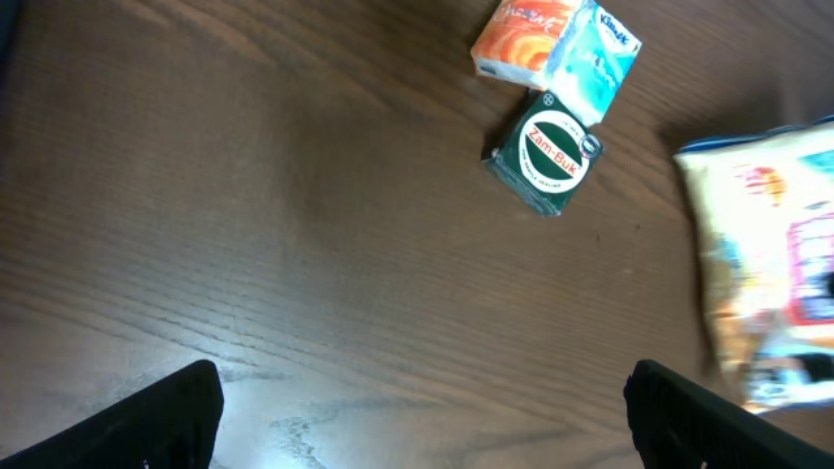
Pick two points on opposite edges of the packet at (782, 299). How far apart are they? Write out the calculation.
Physical span ≈ 21.4 cm
Edge pixels: (754, 136), (801, 403)
Span in the image = √((801 - 754)² + (403 - 136)²) = 271 px
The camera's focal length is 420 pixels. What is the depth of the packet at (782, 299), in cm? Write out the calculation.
Depth = focal length · physical span / span in the image = 420 · 21.4 / 271 = 33.2 cm
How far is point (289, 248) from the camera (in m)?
0.263
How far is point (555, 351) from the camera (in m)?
0.316
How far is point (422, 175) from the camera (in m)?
0.286
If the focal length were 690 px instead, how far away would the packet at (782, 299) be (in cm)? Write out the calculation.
Depth = focal length · physical span / span in the image = 690 · 21.4 / 271 = 54.5 cm
